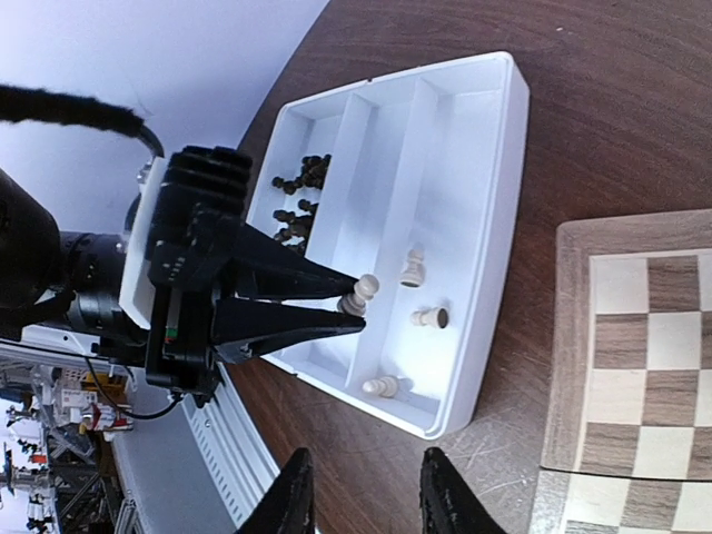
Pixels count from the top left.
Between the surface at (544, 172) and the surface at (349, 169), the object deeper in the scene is the surface at (349, 169).
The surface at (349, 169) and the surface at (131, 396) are 667 mm apart.
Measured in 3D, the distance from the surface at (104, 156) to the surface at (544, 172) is 598 mm.
